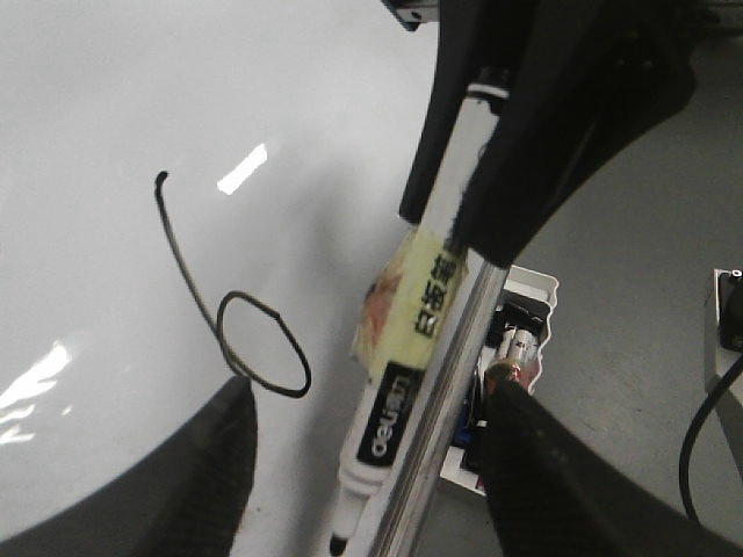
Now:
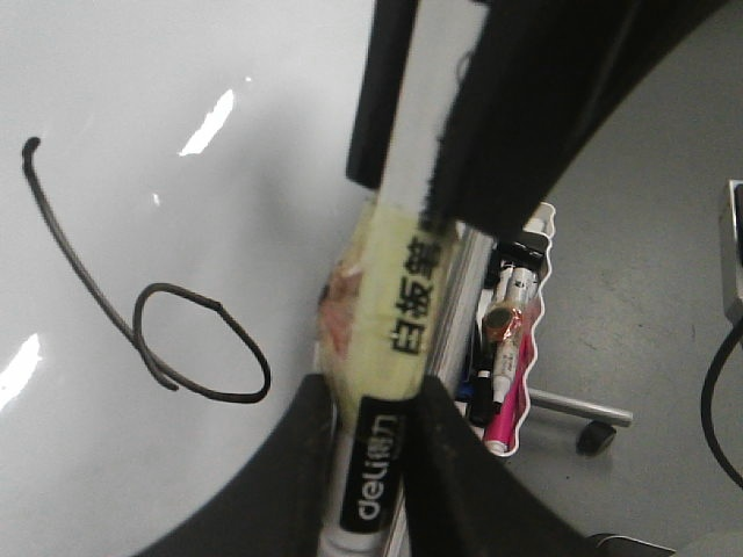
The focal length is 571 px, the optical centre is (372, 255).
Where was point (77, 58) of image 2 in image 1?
[198, 116]
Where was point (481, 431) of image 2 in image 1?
[476, 476]
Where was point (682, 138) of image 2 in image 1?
[689, 233]
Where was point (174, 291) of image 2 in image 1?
[248, 299]
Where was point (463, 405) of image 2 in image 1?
[460, 451]
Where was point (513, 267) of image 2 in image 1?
[516, 329]
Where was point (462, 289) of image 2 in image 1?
[469, 333]
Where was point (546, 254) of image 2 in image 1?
[546, 320]
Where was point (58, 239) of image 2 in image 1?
[172, 248]
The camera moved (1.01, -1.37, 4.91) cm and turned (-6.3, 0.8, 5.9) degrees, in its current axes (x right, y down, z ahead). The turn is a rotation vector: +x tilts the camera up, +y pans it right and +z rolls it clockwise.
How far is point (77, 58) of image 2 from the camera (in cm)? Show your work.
Same point in image 1: (198, 116)
Lens distortion: small
Without the rotation = (198, 116) rotated by (6.3, -0.8, -5.9) degrees = (166, 67)
Parallax in x = 166 - 77 = 89 px
Pixels from centre = 166 - 372 = -206 px
Depth = (focal length * move right - pixels from centre * move ahead) / parallax = (571 * 1.01 - (-206) * 4.91) / 89 = (576.71 - (-1011.46)) / 89 = 1588.17 / 89 = 17.8 cm
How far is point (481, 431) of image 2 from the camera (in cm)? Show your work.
Same point in image 1: (476, 476)
Lens distortion: small
Without the rotation = (476, 476) rotated by (6.3, -0.8, -5.9) degrees = (483, 395)
Parallax in y = 395 - 431 = -36 px
Pixels from centre = 395 - 255 = 140 px
Depth = (focal length * move down - pixels from centre * move ahead) / parallax = (571 * (-1.37) - 140 * 4.91) / (-36) = (-782.27 - 687.4) / (-36) = -1469.67 / (-36) = 40.8 cm
